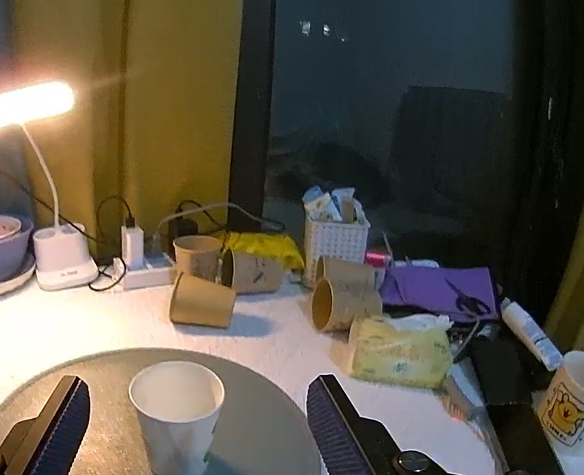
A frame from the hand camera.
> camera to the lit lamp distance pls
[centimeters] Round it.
39
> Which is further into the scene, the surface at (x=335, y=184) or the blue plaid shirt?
Blue plaid shirt not visible.
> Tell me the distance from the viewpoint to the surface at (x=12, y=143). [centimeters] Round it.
53
